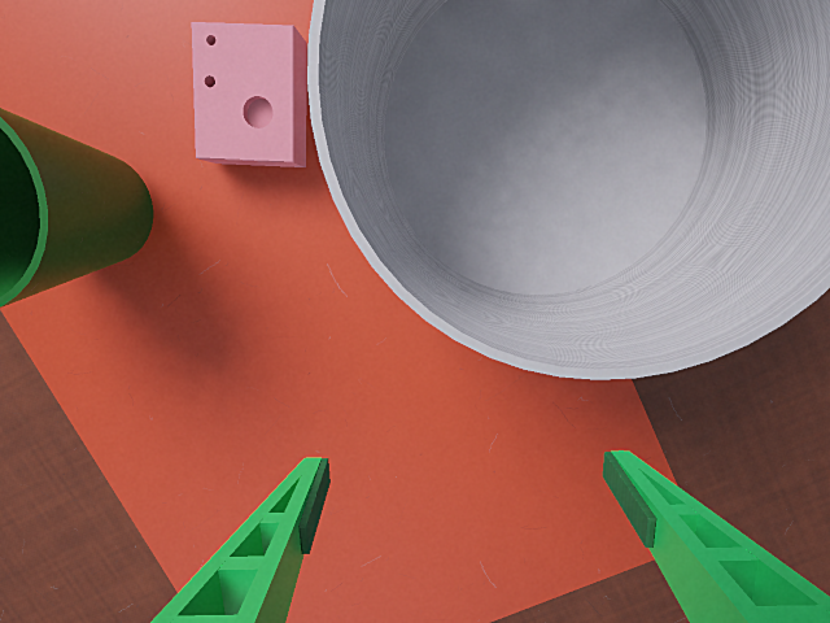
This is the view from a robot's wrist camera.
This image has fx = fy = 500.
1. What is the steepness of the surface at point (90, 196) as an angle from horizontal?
82°
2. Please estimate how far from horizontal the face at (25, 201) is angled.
82°
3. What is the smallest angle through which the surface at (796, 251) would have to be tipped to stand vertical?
4°
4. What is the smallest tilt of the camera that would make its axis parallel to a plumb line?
11°
